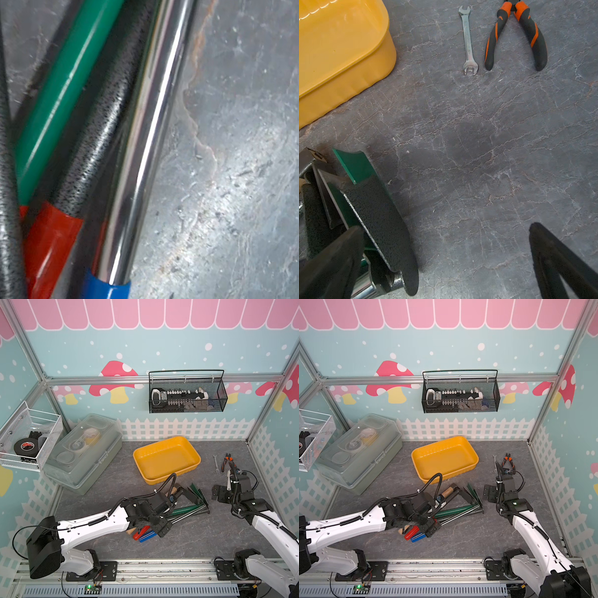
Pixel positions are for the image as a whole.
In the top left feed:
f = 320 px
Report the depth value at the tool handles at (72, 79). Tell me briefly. Roughly 17.5 cm from the viewpoint.
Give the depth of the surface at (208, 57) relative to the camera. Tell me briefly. Maybe 21.4 cm.
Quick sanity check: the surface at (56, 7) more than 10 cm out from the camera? Yes
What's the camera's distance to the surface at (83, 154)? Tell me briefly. 17.0 cm from the camera.
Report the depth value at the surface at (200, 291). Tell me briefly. Its depth is about 20.7 cm.
